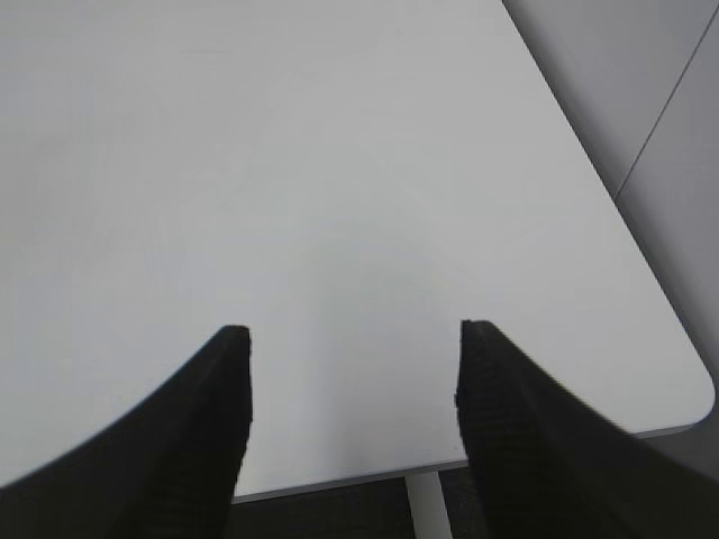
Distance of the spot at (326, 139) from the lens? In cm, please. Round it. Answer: I'd estimate 50 centimetres.
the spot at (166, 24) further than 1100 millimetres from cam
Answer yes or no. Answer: No
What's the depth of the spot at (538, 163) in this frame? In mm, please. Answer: Roughly 480 millimetres from the viewpoint.
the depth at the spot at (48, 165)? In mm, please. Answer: I'd say 479 millimetres.
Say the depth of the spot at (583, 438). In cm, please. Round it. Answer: Roughly 8 centimetres from the viewpoint.
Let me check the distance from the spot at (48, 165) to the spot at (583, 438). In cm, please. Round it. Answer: 51 centimetres or so.
